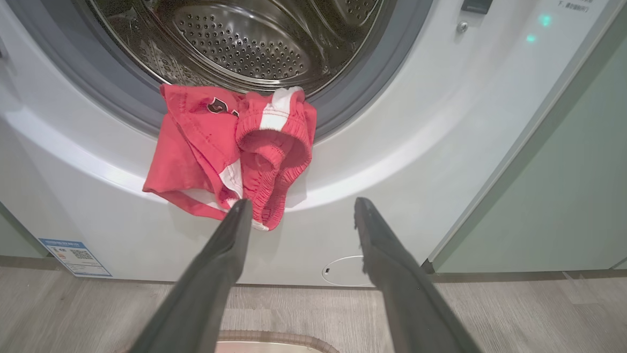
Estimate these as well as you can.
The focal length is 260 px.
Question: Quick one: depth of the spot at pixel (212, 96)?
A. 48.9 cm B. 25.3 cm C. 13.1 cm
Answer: B. 25.3 cm

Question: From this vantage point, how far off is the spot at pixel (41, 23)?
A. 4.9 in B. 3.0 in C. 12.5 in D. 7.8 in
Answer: D. 7.8 in

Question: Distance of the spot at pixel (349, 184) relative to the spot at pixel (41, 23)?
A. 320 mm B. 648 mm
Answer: A. 320 mm

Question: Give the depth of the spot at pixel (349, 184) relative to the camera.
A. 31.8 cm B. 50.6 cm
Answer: A. 31.8 cm

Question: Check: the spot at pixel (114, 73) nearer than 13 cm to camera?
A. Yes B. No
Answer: B. No

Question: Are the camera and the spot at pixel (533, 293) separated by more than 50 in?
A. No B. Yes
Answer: A. No

